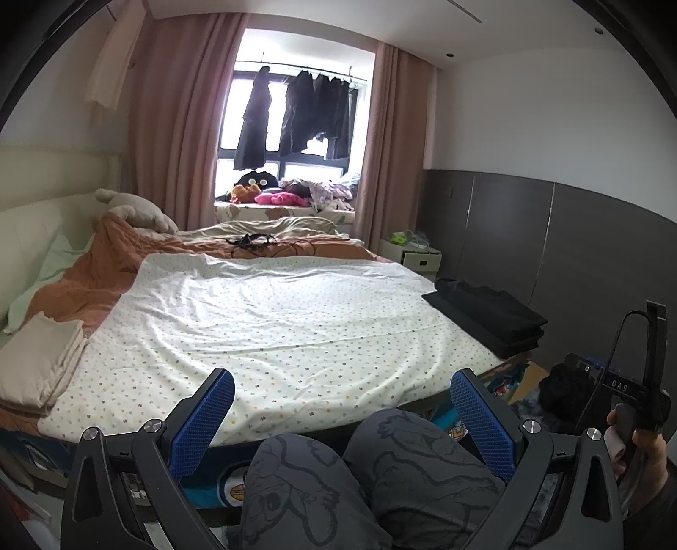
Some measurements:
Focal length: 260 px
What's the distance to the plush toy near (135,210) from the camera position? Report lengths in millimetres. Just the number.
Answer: 954
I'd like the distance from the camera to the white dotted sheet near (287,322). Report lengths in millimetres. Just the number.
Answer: 669
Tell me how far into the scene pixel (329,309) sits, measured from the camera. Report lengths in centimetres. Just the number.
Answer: 77.1
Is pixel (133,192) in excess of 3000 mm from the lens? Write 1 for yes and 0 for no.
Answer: 0
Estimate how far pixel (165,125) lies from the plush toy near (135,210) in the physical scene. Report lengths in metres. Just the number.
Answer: 0.844
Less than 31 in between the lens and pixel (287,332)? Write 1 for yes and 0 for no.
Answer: 1
